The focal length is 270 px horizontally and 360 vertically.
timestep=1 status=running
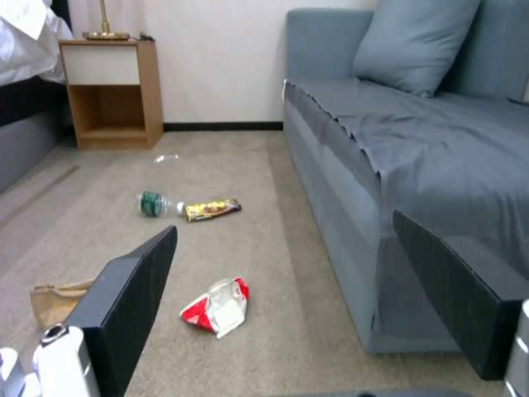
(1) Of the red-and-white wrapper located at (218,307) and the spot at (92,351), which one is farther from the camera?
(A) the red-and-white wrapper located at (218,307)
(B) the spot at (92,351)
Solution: A
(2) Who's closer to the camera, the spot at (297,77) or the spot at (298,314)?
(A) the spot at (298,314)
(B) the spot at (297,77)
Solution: A
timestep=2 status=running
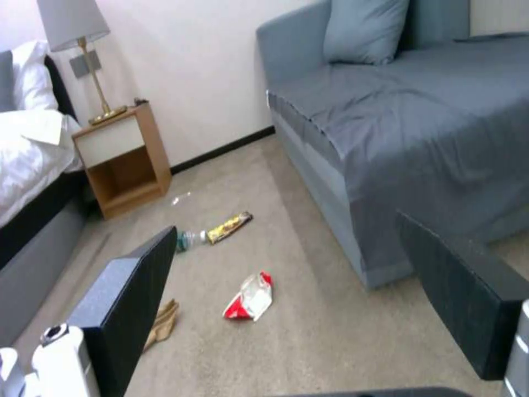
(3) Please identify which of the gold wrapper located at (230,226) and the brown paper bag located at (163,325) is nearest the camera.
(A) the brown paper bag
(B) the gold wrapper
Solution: A
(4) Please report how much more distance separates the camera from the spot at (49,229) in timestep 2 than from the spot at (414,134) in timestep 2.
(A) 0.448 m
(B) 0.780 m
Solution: B
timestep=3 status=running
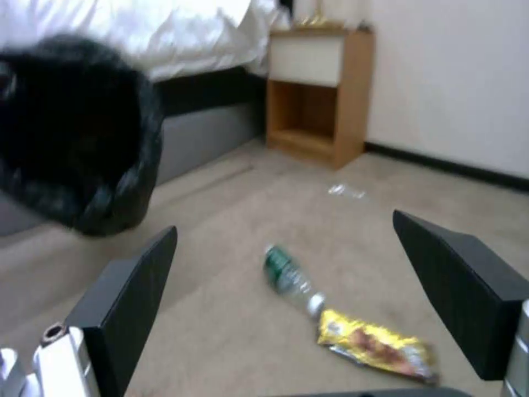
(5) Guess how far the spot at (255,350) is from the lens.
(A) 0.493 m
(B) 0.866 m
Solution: A
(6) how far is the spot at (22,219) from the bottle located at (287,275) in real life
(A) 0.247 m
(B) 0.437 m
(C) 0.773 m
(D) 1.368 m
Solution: C
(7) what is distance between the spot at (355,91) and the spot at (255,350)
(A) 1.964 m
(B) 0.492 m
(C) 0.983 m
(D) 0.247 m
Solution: C
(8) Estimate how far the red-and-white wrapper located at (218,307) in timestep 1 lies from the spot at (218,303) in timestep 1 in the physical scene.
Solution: 0.006 m
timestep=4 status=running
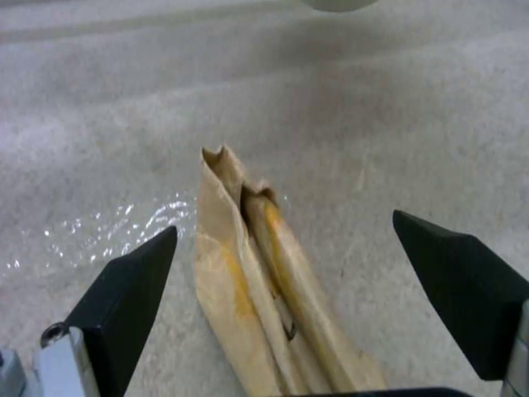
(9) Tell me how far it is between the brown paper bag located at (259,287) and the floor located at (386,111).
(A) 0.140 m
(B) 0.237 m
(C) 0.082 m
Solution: B
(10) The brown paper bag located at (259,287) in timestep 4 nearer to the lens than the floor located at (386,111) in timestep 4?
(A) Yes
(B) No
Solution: A
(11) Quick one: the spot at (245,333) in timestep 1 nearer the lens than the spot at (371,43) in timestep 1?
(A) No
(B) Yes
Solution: B
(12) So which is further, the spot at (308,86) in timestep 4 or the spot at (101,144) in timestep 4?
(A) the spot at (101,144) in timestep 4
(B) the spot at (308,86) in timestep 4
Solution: B
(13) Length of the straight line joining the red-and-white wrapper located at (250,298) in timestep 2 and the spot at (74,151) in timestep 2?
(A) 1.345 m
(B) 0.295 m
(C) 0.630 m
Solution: A
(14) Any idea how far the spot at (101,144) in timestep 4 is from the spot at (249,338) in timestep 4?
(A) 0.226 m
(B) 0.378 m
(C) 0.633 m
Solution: A
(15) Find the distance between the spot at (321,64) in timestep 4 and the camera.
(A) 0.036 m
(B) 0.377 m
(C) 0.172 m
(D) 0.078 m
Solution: B
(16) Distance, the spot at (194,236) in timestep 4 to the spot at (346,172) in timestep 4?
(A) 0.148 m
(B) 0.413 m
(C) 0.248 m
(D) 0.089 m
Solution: A
